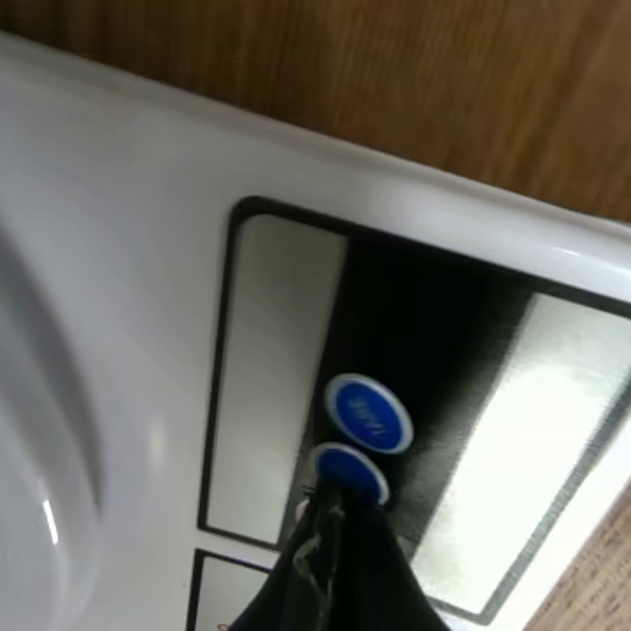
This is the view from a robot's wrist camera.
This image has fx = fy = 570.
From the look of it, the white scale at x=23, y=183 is 7.8 centimeters from the camera.
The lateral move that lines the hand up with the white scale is 4.5 centimeters to the left.
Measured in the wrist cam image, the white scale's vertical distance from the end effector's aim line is 5.4 centimeters up.
